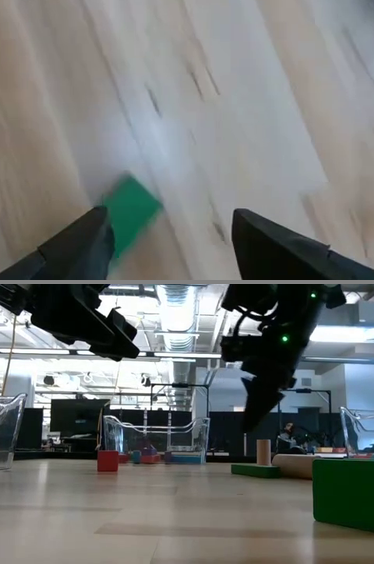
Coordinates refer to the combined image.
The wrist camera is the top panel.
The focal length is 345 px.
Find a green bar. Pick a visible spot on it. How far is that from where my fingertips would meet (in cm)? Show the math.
Where the fingertips would meet: pixel (177, 220), depth ≈ 10.9 cm
Green bar: pixel (131, 213), depth ≈ 16.0 cm
Forward = object depth - fingertip depth = 16.0 - 10.9 = 5.1 cm
Right of the fingertips ≈ -1.6 cm
Down from the fingertips ≈ 0.5 cm
Distance = √(forward² + right² + down²) = √(5.1² + (-1.6)² + 0.5²) = 5.4 cm
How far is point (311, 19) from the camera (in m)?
0.207
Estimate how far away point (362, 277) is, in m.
0.063
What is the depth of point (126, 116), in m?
0.179
